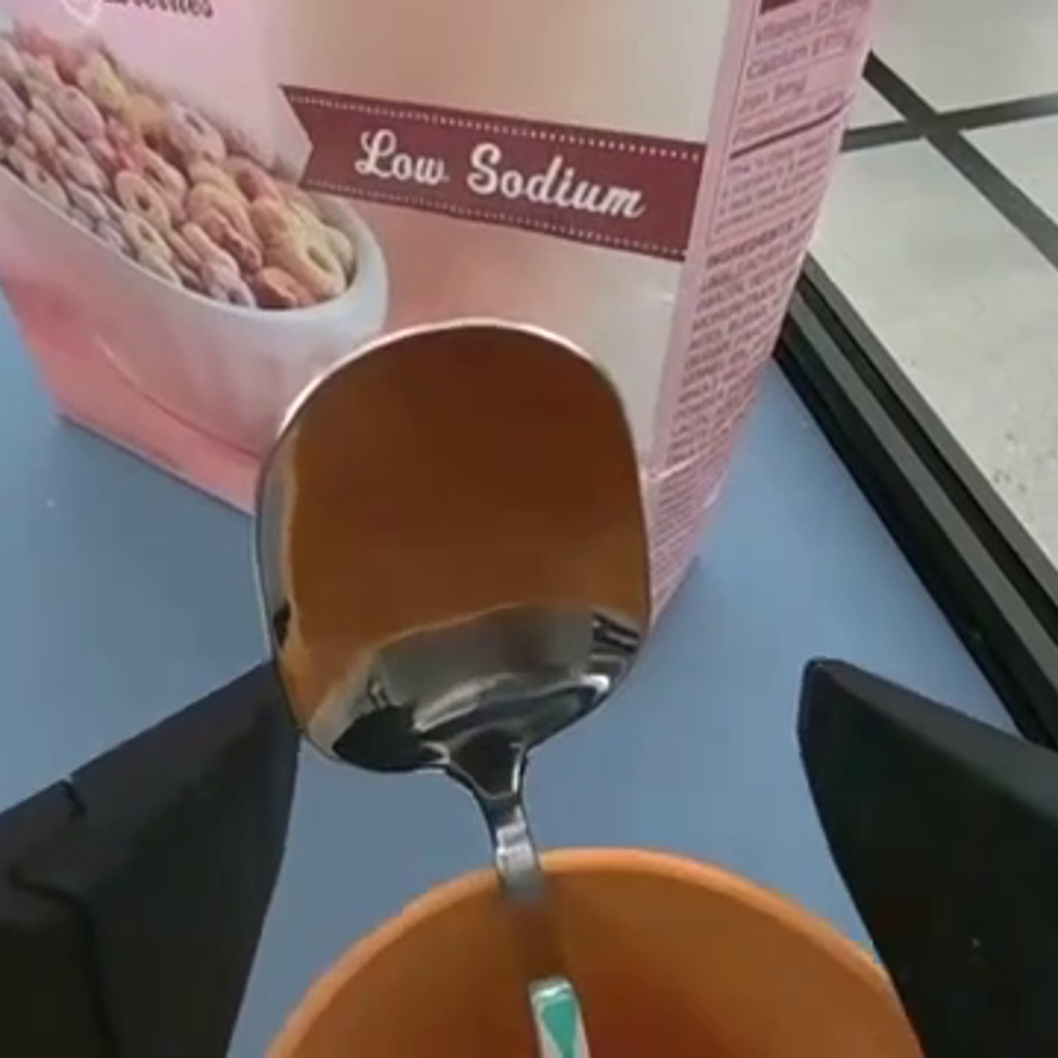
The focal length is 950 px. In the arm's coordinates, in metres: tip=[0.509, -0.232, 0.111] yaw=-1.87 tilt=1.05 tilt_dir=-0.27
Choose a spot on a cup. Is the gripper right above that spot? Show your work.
Cup: at (598, 959)
Where the gripper would land: (540, 694)
Offset right in the image ≈ 0.006 m
Offset up in the image ≈ -0.023 m
Image right, in the arm's axes = (cos(yaw), sin(yaw)) = (cos(-1.87), sin(-1.87)) = (-0.295, -0.956)
Image up, in the arm's axes = (-sin(yaw), cos(yaw)) = (0.956, -0.295)
Move = offset right * image right + offset up * image up = 0.006 * (-0.295, -0.956) + (-0.023) * (0.956, -0.295) = (-0.024, 0.001) m
Goal = tip + move = (0.509, -0.232) + (-0.024, 0.001) = (0.485, -0.231) m
Distance to move = sqrt((-0.024)^2 + 0.001^2) = 0.024 m
Lined up (within 0.02 m)? 0.024 >= 0.02, so no
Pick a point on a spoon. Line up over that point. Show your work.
Spoon: at (456, 559)
Where the gripper would land: (540, 694)
Offset right in the image ≈ -0.009 m
Offset up in the image ≈ -0.003 m
Image right, in the arm's axes = (cos(yaw), sin(yaw)) = (cos(-1.87), sin(-1.87)) = (-0.295, -0.956)
Image up, in the arm's axes = (-sin(yaw), cos(yaw)) = (0.956, -0.295)
Move = offset right * image right + offset up * image up = -0.009 * (-0.295, -0.956) + (-0.003) * (0.956, -0.295) = (0.000, 0.009) m
Goal = tip + move = (0.509, -0.232) + (0.000, 0.009) = (0.509, -0.223) m
Distance to move = sqrt(0.000^2 + 0.009^2) = 0.009 m
Already lined up (within 0.02 m)? 0.009 < 0.02, so yes
